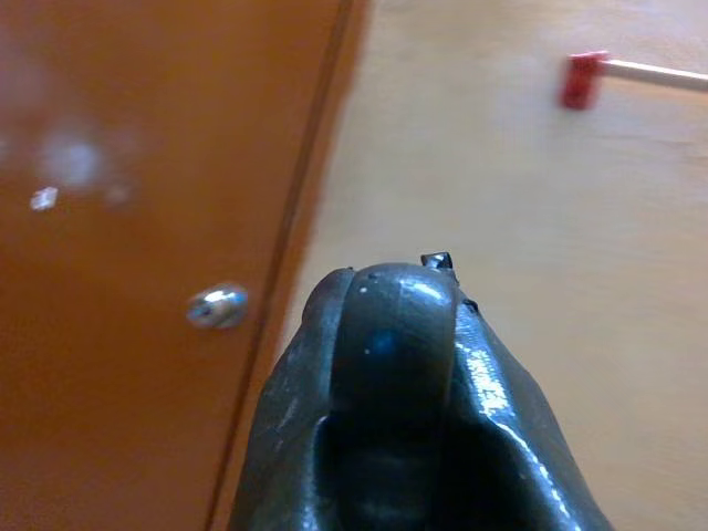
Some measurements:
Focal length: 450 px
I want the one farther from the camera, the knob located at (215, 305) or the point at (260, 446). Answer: knob located at (215, 305)
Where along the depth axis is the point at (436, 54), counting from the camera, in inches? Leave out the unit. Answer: 21.9
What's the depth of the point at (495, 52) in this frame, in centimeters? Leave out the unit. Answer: 53.8
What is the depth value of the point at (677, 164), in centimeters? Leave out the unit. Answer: 49.3
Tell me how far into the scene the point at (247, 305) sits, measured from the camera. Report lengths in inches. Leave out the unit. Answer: 23.1
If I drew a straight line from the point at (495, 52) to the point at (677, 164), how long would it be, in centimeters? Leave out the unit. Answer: 23.8
